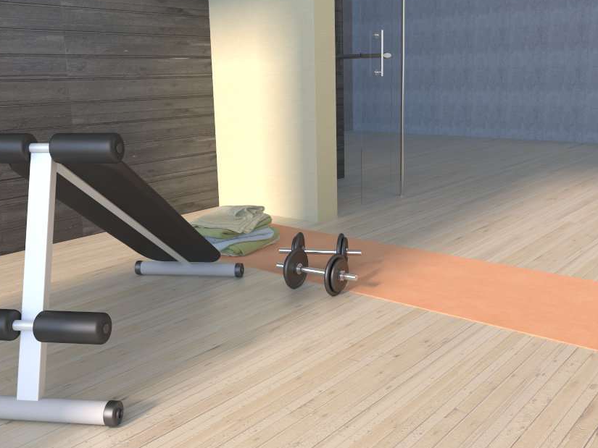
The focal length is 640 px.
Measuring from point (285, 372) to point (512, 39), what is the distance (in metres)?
7.33

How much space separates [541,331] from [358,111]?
292 centimetres

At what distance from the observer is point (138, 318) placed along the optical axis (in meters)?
2.47

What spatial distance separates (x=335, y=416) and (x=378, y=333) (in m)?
0.58

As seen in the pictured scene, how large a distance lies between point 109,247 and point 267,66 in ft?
4.75

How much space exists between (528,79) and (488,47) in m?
0.71

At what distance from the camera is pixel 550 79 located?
312 inches

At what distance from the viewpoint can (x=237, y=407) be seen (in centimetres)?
178

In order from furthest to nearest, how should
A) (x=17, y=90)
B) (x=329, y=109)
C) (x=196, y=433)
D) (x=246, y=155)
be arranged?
(x=246, y=155)
(x=329, y=109)
(x=17, y=90)
(x=196, y=433)

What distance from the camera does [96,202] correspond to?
7.08ft

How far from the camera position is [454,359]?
2030mm

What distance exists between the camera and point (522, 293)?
2591mm

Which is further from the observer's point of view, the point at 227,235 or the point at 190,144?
the point at 190,144

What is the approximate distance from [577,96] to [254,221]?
19.6 ft

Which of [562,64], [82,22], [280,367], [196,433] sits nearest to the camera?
[196,433]

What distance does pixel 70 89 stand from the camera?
3.54 metres

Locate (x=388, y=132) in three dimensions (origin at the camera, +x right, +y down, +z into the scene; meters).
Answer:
(0.63, -0.64, 4.45)

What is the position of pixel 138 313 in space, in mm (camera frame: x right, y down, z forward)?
(-618, 345, 2511)

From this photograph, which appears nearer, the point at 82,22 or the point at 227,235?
the point at 227,235

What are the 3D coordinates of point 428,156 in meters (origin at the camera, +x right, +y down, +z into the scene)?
(1.39, -0.72, 6.80)

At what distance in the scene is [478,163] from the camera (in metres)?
6.24

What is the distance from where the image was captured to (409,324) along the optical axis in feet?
7.60

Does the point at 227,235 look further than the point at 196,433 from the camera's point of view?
Yes
